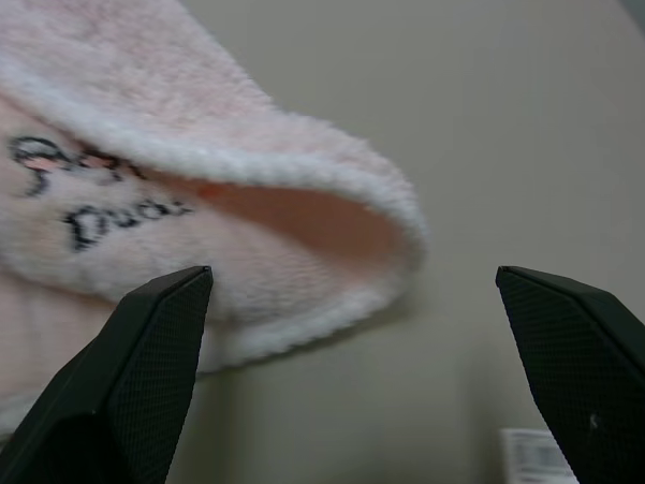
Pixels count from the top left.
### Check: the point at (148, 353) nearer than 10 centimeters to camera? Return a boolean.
true

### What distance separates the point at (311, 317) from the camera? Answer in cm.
12.6

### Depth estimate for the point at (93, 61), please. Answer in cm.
12.1

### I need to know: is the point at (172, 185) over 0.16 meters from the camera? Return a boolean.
false

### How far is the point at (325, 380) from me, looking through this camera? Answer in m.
0.126

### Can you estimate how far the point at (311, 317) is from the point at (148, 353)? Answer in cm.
6.5

